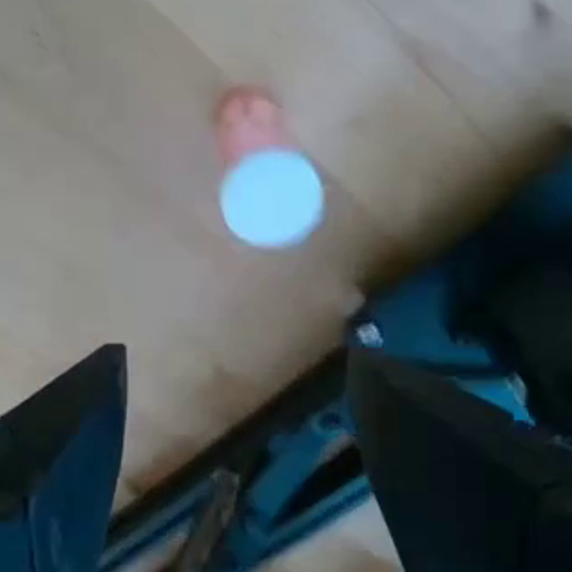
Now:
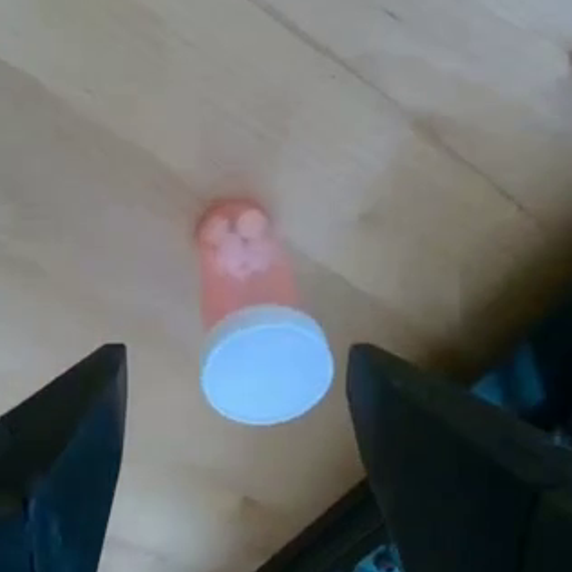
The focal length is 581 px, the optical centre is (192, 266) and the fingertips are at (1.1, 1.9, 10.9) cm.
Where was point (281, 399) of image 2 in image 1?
[281, 220]
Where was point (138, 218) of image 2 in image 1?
[170, 92]
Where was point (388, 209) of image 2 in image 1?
[373, 116]
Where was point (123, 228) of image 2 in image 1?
[156, 100]
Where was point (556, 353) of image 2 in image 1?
[485, 255]
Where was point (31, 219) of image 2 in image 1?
[77, 81]
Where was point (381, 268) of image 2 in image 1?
[359, 166]
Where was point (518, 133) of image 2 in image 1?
[484, 66]
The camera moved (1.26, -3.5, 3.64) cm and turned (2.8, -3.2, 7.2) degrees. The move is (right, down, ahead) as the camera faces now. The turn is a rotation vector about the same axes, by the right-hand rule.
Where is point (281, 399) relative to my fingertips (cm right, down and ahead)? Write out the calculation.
Match in image 1: (281, 220)
Lens distortion: small
Without the rotation = (281, 220) rotated by (-2.8, 3.2, -7.2) degrees = (309, 235)
Parallax in y = 235 − 399 = -164 px
Pixels from centre = 235 − 266 = -31 px
Depth = (focal length × move down − pixels from centre × move ahead) ÷ parallax = (581 × (-3.5) − (-31) × 3.64) ÷ (-164) = (-2033.5 − (-112.84)) ÷ (-164) = -1920.66 ÷ (-164) = 11.7 cm
Right of the camera = (x − centre x) × depth ÷ focal length = (281 − 192) × 11.7 ÷ 581 = 1.8 cm
Down from the camera = (y − centre y) × depth ÷ focal length = (399 − 266) × 11.7 ÷ 581 = 2.7 cm
Offset = (right, down, depth) − fingertips = (1.8, 2.7, 11.7) − (1.1, 1.9, 10.9) = (0.7, 0.8, 0.8) cm
Between the fingers? maybe
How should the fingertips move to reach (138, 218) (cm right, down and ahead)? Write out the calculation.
Match in image 1: (170, 92)
Lens distortion: small
Without the rotation = (170, 92) rotated by (-2.8, 3.2, -7.2) degrees = (183, 125)
Parallax in y = 125 − 218 = -93 px
Pixels from centre = 125 − 266 = -141 px
Depth = (focal length × move down − pixels from centre × move ahead) ÷ parallax = (581 × (-3.5) − (-141) × 3.64) ÷ (-93) = (-2033.5 − (-513.24)) ÷ (-93) = -1520.26 ÷ (-93) = 16.3 cm
Right of the camera = (x − centre x) × depth ÷ focal length = (138 − 192) × 16.3 ÷ 581 = -1.5 cm
Down from the camera = (y − centre y) × depth ÷ focal length = (218 − 266) × 16.3 ÷ 581 = -1.3 cm
Offset = (right, down, depth) − fingertips = (-1.5, -1.3, 16.3) − (1.1, 1.9, 10.9) = (-2.6, -3.2, 5.4) cm
Between the fingers? no
